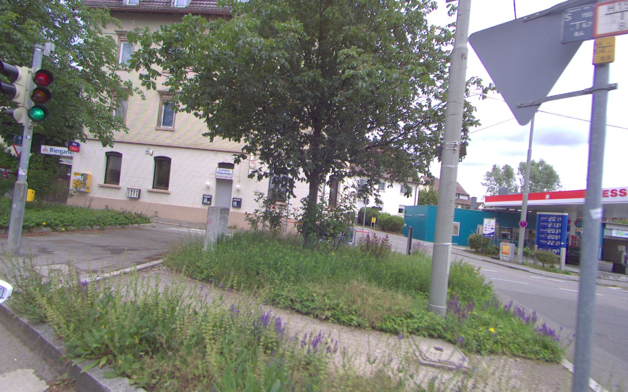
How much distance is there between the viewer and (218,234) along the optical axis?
22.7 feet

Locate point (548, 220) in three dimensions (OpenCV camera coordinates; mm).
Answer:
(14418, 921, 19972)

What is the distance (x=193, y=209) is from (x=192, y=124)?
4726 mm

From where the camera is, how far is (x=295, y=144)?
6.96 m

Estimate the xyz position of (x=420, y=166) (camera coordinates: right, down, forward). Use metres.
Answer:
(2.74, -0.97, 8.43)

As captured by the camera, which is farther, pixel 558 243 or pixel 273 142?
pixel 558 243

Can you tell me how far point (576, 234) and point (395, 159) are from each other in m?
31.5

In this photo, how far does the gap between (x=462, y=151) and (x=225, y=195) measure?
15641mm

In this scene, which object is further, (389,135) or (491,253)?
(491,253)

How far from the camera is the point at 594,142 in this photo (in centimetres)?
181

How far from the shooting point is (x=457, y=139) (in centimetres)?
469

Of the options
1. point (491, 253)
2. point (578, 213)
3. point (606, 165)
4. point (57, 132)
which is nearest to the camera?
point (606, 165)

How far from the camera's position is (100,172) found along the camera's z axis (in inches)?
756

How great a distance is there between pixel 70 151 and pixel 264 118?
17.2 meters

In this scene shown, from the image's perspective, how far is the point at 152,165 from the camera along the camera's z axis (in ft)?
62.1

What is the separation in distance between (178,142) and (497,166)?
4501 centimetres

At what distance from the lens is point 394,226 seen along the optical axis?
33.4m

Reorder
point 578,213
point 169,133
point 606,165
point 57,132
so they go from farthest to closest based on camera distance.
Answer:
point 578,213, point 169,133, point 57,132, point 606,165

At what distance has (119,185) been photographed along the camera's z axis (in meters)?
19.1

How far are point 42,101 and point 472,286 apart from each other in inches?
323

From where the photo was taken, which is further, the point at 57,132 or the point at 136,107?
the point at 136,107

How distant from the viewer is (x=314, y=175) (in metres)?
9.56

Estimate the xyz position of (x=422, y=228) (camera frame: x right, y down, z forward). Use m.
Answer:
(11.30, 2.41, 34.10)
